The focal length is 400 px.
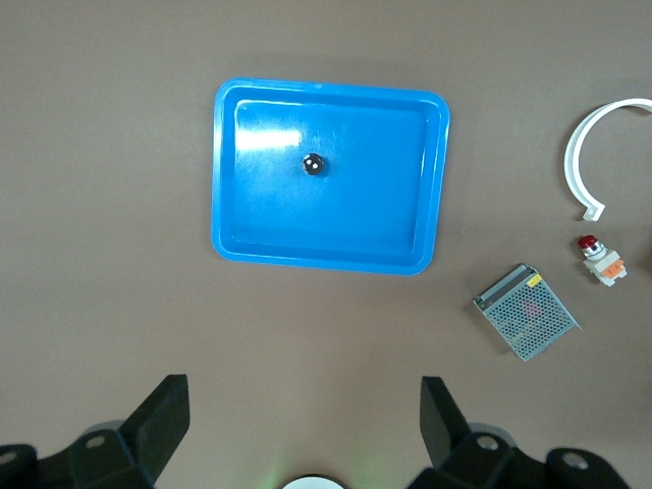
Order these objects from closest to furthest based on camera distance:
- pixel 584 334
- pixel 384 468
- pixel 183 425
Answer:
pixel 183 425
pixel 584 334
pixel 384 468

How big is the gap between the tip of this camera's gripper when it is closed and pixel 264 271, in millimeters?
477

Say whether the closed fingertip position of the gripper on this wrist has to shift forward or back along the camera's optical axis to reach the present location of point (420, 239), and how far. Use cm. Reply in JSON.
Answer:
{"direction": "forward", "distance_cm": 43.2}

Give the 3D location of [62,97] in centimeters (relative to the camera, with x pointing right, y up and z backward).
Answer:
(-40.1, 22.8, -58.8)

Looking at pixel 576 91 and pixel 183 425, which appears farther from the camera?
pixel 576 91

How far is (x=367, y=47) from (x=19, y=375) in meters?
0.784

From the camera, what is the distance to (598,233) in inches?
23.97

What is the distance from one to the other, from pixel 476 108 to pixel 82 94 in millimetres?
588

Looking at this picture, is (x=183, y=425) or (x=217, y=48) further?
(x=217, y=48)

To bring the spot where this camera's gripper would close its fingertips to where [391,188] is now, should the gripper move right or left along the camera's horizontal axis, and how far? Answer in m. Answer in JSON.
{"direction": "right", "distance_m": 0.105}

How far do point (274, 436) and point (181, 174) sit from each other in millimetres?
468

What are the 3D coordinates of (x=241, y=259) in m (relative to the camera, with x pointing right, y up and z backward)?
(-0.133, -0.016, -0.601)

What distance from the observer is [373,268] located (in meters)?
0.598

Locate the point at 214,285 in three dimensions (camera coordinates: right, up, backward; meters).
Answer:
(-0.185, -0.059, -0.637)

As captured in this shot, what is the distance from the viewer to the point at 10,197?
2.024ft

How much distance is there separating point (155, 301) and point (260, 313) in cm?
17.3

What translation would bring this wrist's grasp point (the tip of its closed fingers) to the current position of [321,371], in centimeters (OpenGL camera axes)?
(-0.3, -14.3, -49.6)

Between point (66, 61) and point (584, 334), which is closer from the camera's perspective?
point (66, 61)

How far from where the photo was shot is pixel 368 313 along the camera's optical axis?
25.20 inches

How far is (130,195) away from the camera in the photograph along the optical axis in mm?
613

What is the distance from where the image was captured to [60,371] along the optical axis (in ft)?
2.202

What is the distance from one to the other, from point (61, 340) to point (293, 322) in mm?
396

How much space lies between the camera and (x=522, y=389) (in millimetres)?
659

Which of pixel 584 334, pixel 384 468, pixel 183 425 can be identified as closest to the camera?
pixel 183 425

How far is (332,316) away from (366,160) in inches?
9.93

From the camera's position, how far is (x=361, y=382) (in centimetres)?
66.3

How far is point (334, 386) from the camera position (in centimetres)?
66.5
